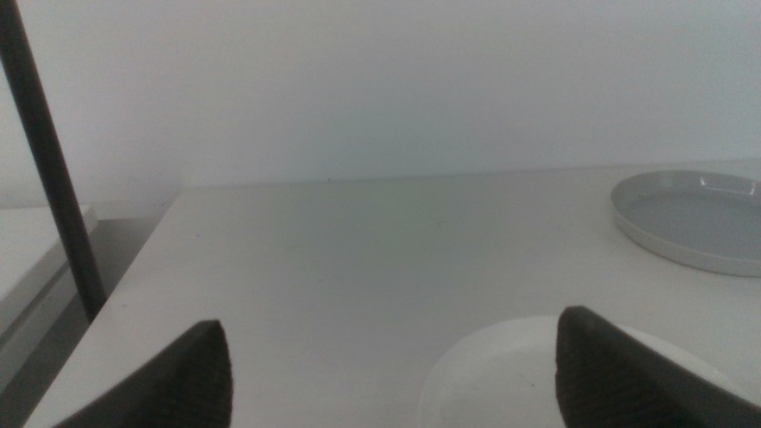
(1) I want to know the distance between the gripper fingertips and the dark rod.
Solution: Roughly 36 cm.
